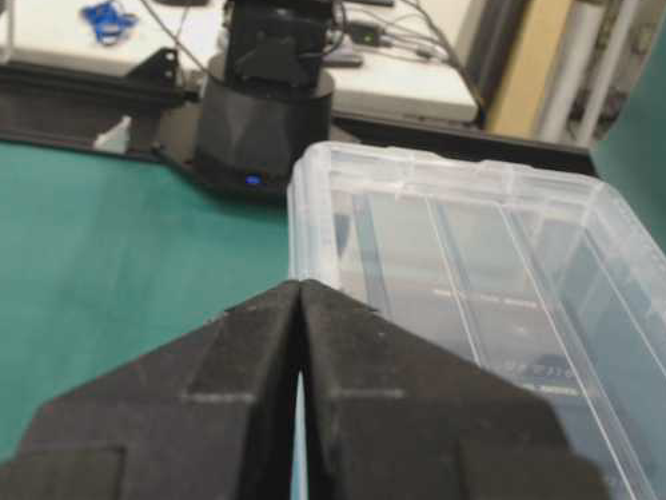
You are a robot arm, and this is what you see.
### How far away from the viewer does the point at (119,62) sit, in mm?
1054

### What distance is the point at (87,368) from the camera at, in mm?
550

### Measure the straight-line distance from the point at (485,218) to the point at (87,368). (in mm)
267

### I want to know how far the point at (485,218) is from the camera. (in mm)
529

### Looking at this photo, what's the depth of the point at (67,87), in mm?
912

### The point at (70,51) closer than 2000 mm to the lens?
yes

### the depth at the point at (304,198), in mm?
466

